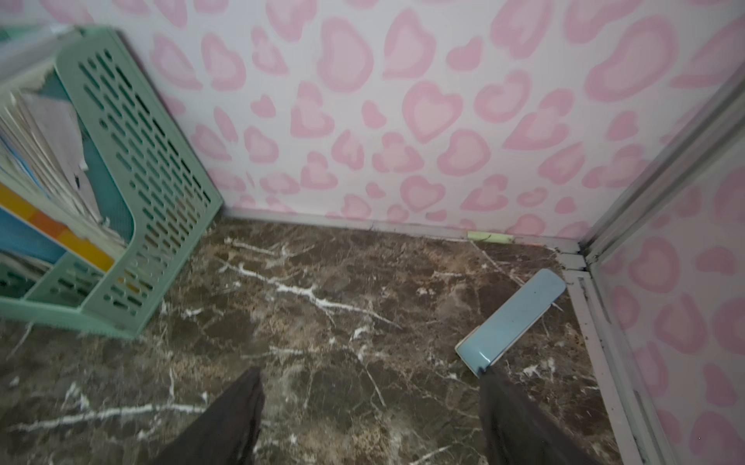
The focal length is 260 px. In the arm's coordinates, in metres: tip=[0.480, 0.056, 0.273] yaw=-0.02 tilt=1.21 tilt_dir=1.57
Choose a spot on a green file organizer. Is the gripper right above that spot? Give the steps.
Green file organizer: pixel (133, 162)
Going straight down, the gripper lands at: (380, 454)
Gap right in the picture ~ -0.321 m
Gap up in the picture ~ 0.269 m
Picture right, in the arm's axes = (cos(yaw), sin(yaw)) = (cos(-0.02), sin(-0.02)) = (1.000, -0.020)
Picture up, in the arm's axes = (-sin(yaw), cos(yaw)) = (0.020, 1.000)
Move = gap right * picture right + gap up * picture up = -0.321 * (1.000, -0.020) + 0.269 * (0.020, 1.000) = (-0.316, 0.275) m
Goal = tip + move = (0.480, 0.056) + (-0.316, 0.275) = (0.164, 0.331) m
Length of the move = sqrt((-0.316)**2 + 0.275**2) = 0.419 m
Lined up (within 0.02 m)? 0.419 >= 0.02, so no
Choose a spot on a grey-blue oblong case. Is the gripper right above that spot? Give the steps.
Grey-blue oblong case: pixel (511, 317)
Going straight down, the gripper lands at: (380, 454)
Gap right in the picture ~ 0.157 m
Gap up in the picture ~ 0.114 m
Picture right, in the arm's axes = (cos(yaw), sin(yaw)) = (cos(-0.02), sin(-0.02)) = (1.000, -0.020)
Picture up, in the arm's axes = (-sin(yaw), cos(yaw)) = (0.020, 1.000)
Move = gap right * picture right + gap up * picture up = 0.157 * (1.000, -0.020) + 0.114 * (0.020, 1.000) = (0.159, 0.111) m
Goal = tip + move = (0.480, 0.056) + (0.159, 0.111) = (0.639, 0.167) m
Length of the move = sqrt(0.159**2 + 0.111**2) = 0.194 m
Lined up (within 0.02 m)? 0.194 >= 0.02, so no
